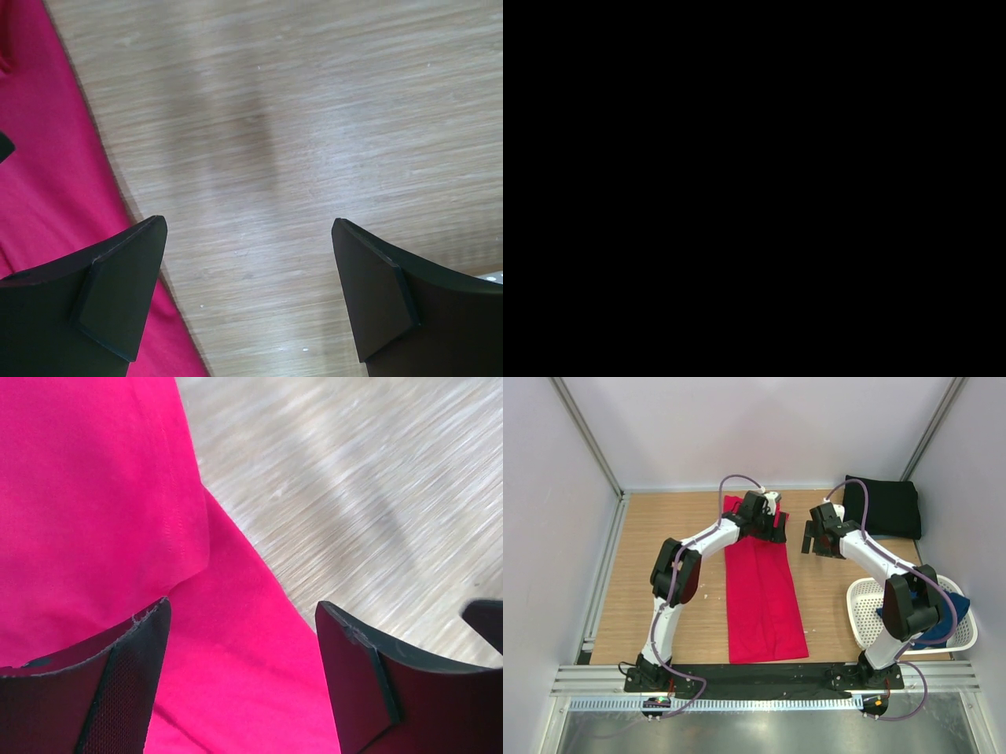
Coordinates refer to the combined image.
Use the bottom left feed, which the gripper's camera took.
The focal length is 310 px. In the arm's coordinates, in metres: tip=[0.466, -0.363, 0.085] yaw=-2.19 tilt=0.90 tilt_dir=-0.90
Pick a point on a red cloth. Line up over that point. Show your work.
Red cloth: pixel (239, 644)
Where the gripper would land: (215, 591)
Offset right in the picture ≈ 0.018 m
Offset up in the picture ≈ -0.037 m
Picture right, in the arm's axes = (cos(yaw), sin(yaw)) = (cos(-2.19), sin(-2.19)) = (-0.580, -0.814)
Picture up, in the arm's axes = (-sin(yaw), cos(yaw)) = (0.814, -0.580)
Move = offset right · picture right + offset up · picture up = 0.018 · (-0.580, -0.814) + (-0.037) · (0.814, -0.580) = (-0.041, 0.007) m
New position = tip + move = (0.466, -0.363) + (-0.041, 0.007) = (0.425, -0.356) m
Length of the move = √((-0.041)² + 0.007²) = 0.042 m
Lined up before the move (within 0.02 m)? 0.042 ≥ 0.02, so no
